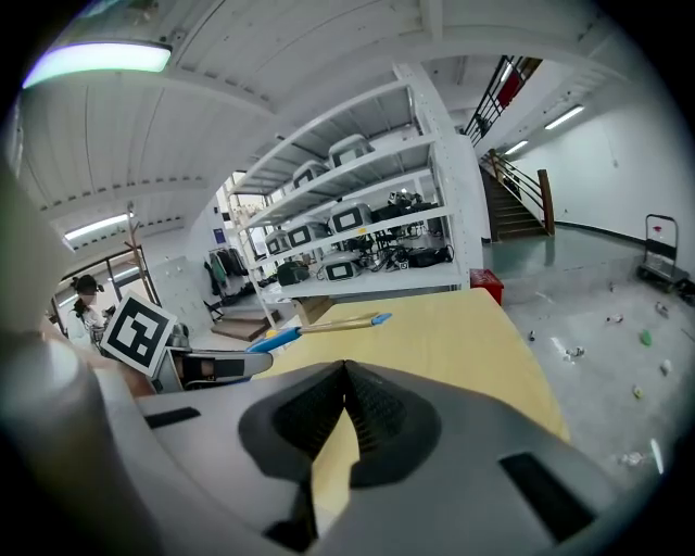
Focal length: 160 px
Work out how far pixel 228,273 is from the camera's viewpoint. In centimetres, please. approximately 387.8 cm
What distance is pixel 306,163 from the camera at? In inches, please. approximately 44.3 in
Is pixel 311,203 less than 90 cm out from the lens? no
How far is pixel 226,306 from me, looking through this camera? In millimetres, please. approximately 3606 mm
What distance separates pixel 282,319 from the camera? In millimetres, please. approximately 2542 mm
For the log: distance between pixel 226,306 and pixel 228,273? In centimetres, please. approximately 91.9 cm
